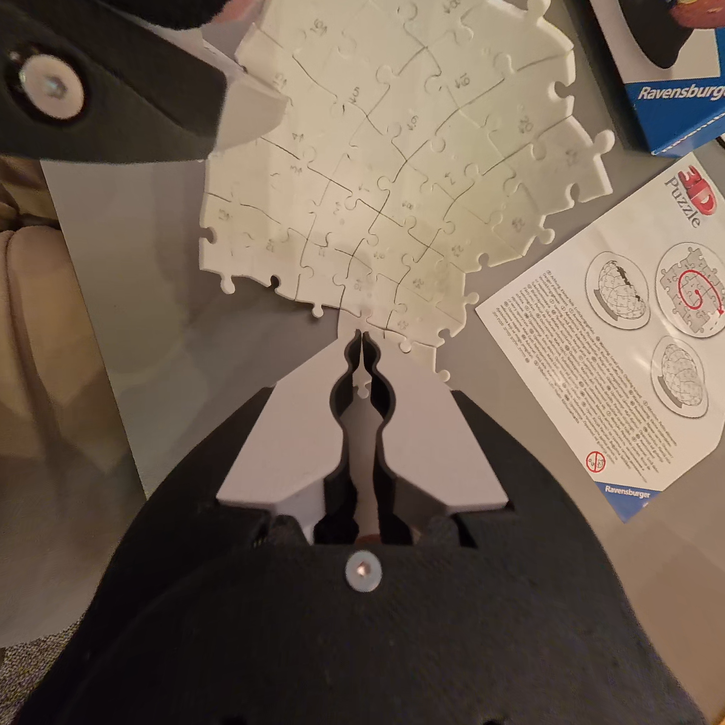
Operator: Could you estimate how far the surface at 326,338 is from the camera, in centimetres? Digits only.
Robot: 15.5
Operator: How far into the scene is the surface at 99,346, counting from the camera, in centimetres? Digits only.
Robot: 13.7
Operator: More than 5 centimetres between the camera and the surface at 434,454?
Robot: yes
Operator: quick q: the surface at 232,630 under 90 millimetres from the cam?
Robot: yes
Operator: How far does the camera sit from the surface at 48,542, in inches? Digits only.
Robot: 5.7
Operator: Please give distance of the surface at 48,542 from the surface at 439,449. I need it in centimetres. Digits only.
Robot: 19.3
